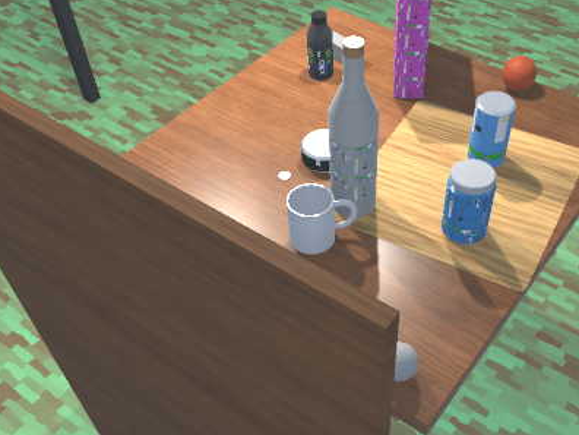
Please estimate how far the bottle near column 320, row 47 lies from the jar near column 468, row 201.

It comes to 0.51 meters.

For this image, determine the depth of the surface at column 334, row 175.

1.09 meters, roughly.

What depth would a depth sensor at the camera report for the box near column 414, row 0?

Around 1.21 meters.

